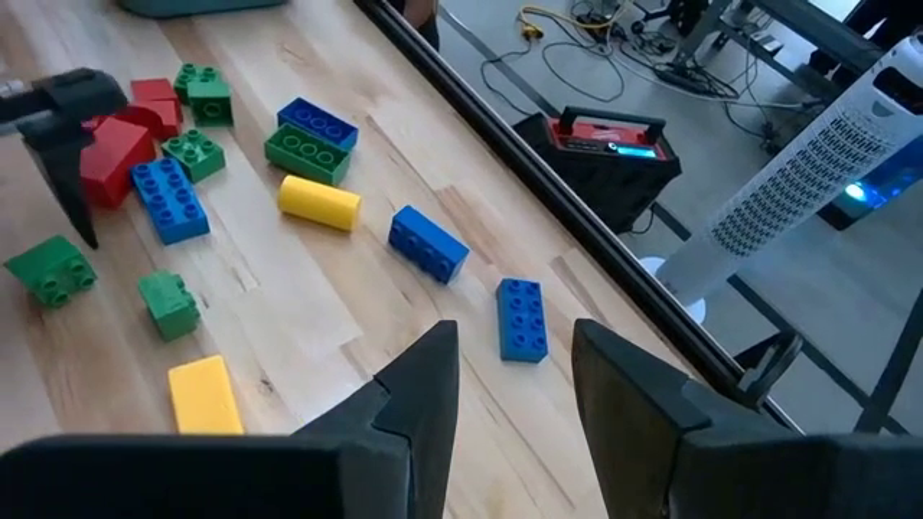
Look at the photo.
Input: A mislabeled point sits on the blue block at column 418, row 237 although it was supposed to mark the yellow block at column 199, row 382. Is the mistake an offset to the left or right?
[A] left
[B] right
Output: B
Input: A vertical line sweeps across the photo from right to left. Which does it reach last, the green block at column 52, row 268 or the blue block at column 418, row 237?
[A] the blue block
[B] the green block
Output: B
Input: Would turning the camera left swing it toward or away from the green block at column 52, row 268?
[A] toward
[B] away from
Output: A
